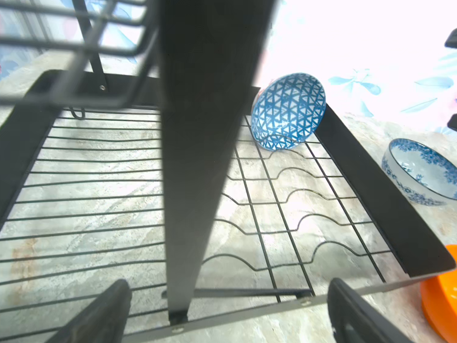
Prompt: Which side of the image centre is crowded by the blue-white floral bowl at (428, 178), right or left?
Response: right

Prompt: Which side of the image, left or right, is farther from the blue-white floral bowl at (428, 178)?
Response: left

